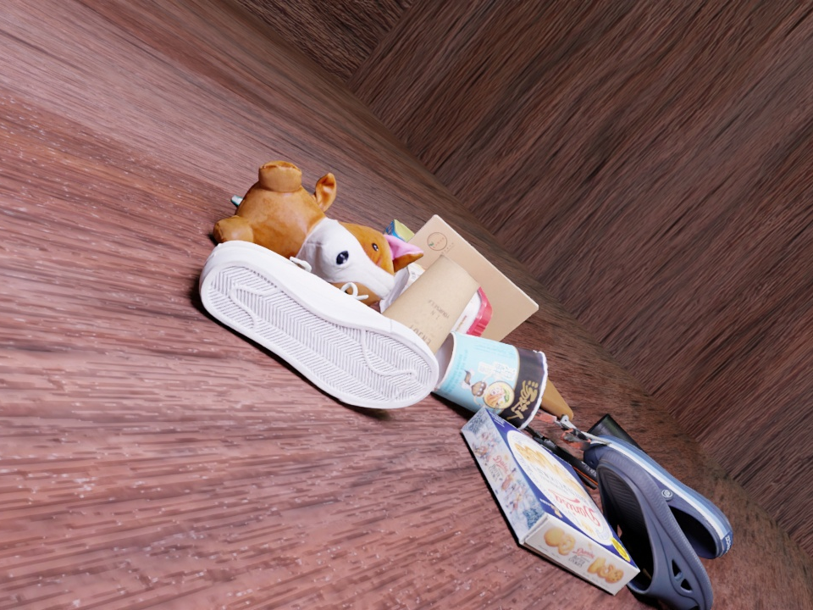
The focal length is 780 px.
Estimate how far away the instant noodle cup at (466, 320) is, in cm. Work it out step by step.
Edges: (392, 287), (491, 315)
Actual size parallel to the image plane ≈ 14.1 cm
Size in pixels = √((491 - 392)² + (315 - 287)²) = 103 px
Distance = focal length · actual size / size in pixels = 780 · 14.1 / 103 = 106.8 cm
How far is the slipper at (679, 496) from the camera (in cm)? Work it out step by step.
Edges: (587, 433), (728, 550)
Actual size parallel to the image plane ≈ 27.0 cm
Size in pixels = √((728 - 587)² + (550 - 433)²) = 183 px
Distance = focal length · actual size / size in pixels = 780 · 27.0 / 183 = 115.1 cm
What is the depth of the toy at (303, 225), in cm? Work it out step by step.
Edges: (246, 191), (413, 262)
Actual size parallel to the image plane ≈ 19.3 cm
Size in pixels = √((413 - 246)² + (262 - 191)²) = 181 px
Distance = focal length · actual size / size in pixels = 780 · 19.3 / 181 = 83.2 cm
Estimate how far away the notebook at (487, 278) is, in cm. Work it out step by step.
Edges: (415, 233), (517, 326)
Actual size parallel to the image plane ≈ 20.1 cm
Size in pixels = √((517 - 415)² + (326 - 233)²) = 138 px
Distance = focal length · actual size / size in pixels = 780 · 20.1 / 138 = 113.6 cm
